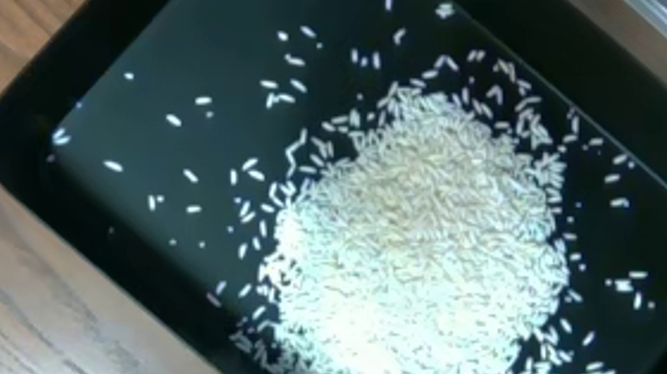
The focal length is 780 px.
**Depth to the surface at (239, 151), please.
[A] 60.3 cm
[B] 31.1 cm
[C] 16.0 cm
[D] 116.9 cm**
[B] 31.1 cm

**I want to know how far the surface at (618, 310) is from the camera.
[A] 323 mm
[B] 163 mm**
[A] 323 mm

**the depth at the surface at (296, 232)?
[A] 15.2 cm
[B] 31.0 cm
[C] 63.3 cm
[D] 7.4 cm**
[B] 31.0 cm

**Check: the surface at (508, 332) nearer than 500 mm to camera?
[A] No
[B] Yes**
[B] Yes

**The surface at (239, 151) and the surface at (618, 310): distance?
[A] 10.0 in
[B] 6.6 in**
[B] 6.6 in

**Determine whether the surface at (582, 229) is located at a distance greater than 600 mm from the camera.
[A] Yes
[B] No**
[B] No

